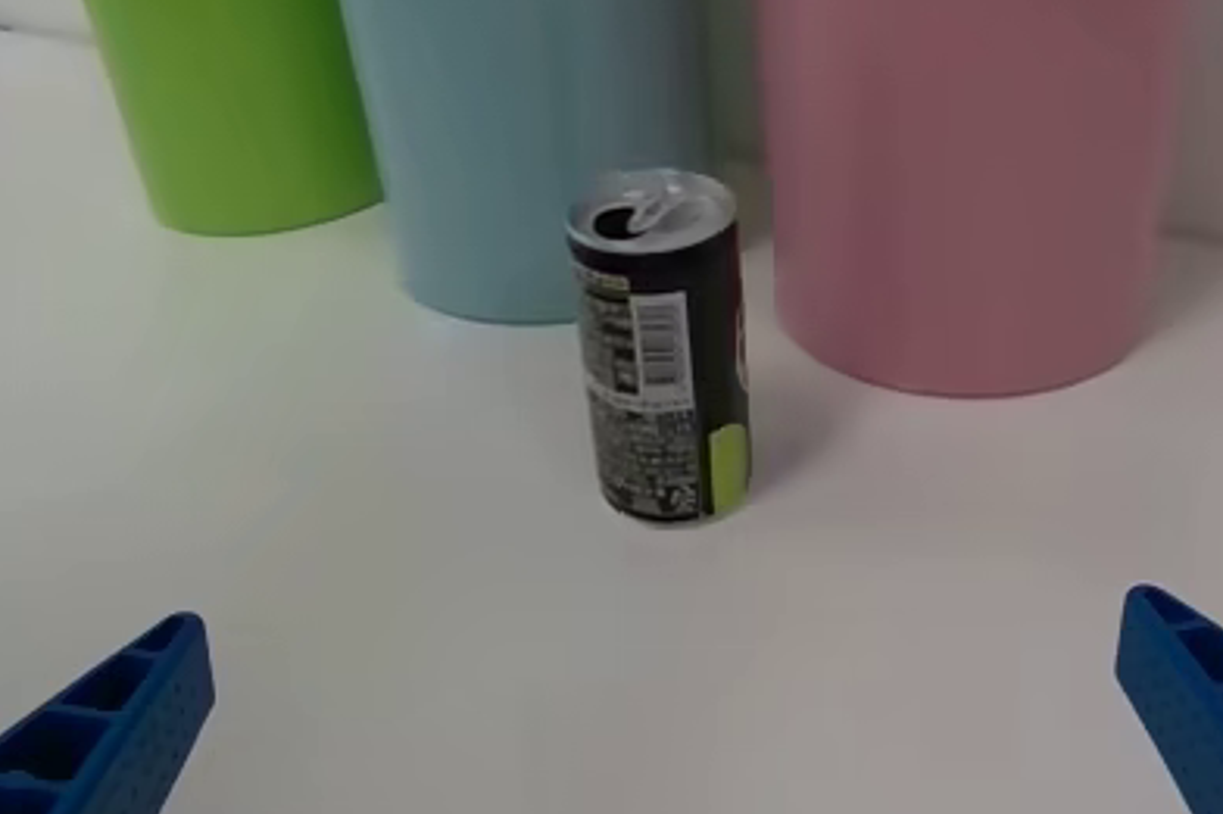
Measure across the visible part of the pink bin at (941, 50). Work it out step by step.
Real size ≈ 13.9 cm
Endpoints: (763, 64), (1180, 33)
Apparent size = √((1180 - 763)² + (64 - 33)²) = 418 px
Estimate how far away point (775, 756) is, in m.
0.314
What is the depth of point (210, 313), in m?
0.549
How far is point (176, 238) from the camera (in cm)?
62.5
